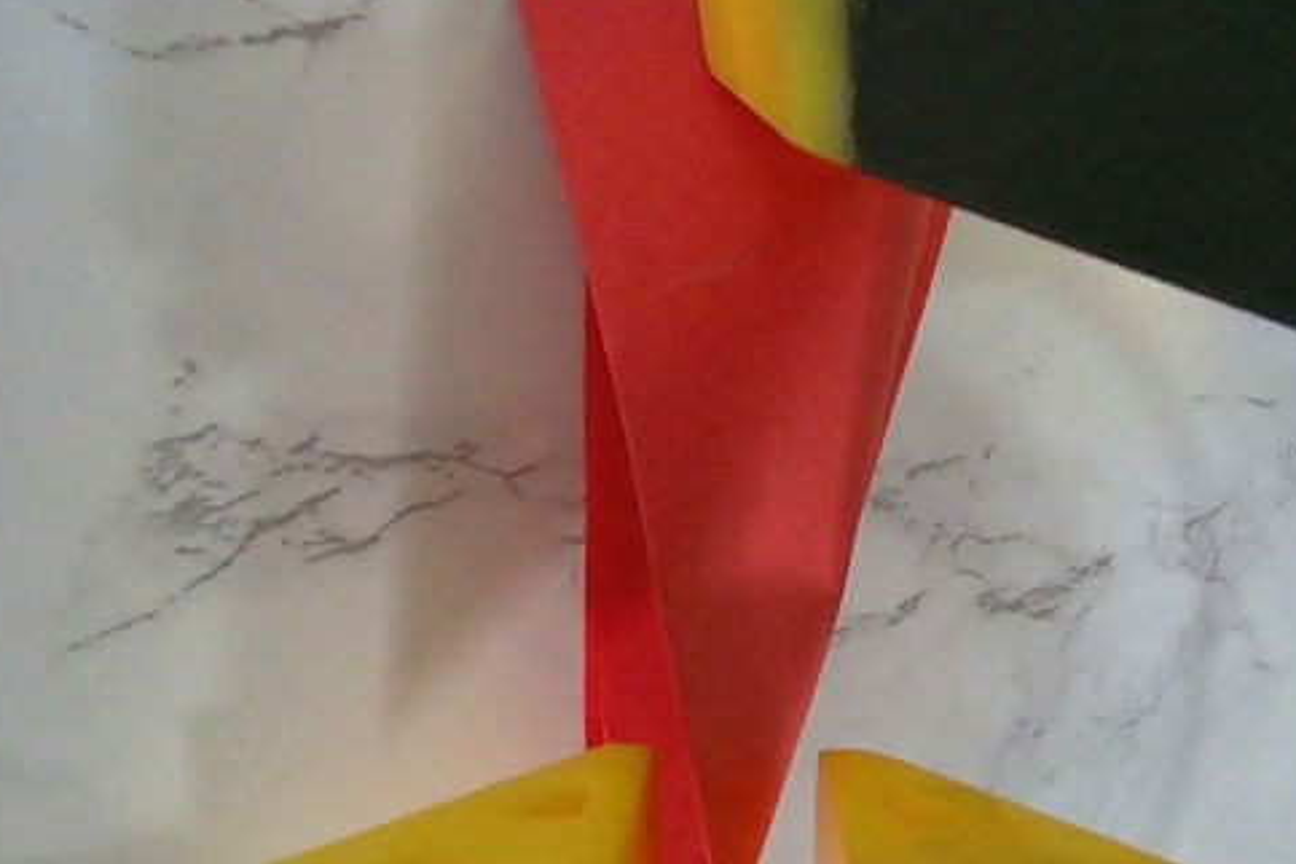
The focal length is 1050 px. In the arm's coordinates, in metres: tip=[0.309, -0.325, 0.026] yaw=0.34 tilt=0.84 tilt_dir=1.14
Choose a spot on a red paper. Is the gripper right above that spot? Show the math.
Red paper: at (760, 277)
Going straight down, the gripper lands at: (739, 803)
Offset right in the image ~ -0.003 m
Offset up in the image ~ 0.046 m
Image right, in the arm's axes = (cos(yaw), sin(yaw)) = (cos(0.34), sin(0.34)) = (0.943, 0.333)
Image up, in the arm's axes = (-sin(yaw), cos(yaw)) = (-0.333, 0.943)
Move = offset right * image right + offset up * image up = -0.003 * (0.943, 0.333) + 0.046 * (-0.333, 0.943) = (-0.018, 0.042) m
New position = tip + move = (0.309, -0.325) + (-0.018, 0.042) = (0.291, -0.283) m
Length of the move = sqrt((-0.018)**2 + 0.042**2) = 0.046 m
Lined up (within 0.02 m)? 0.046 >= 0.02, so no
